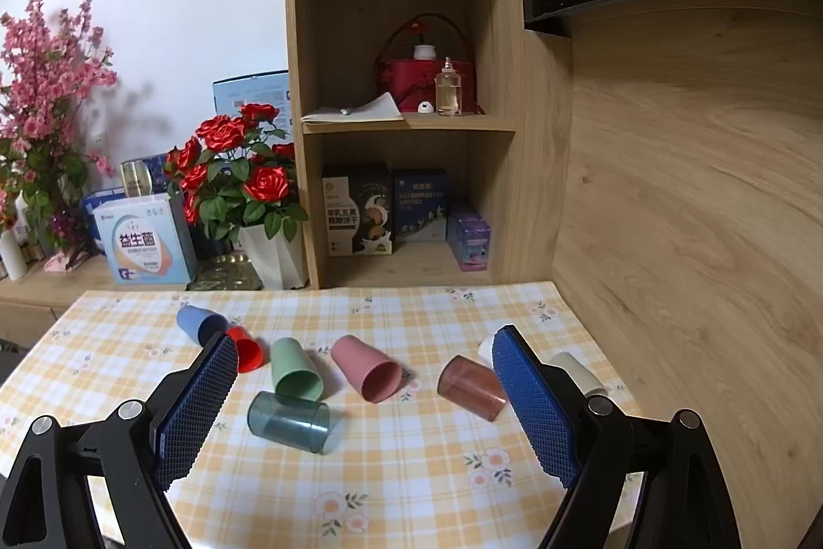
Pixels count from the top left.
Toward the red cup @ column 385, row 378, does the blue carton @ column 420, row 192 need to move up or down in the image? down
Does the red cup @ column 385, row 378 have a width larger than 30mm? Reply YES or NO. YES
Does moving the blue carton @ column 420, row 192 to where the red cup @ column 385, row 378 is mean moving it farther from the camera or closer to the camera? closer
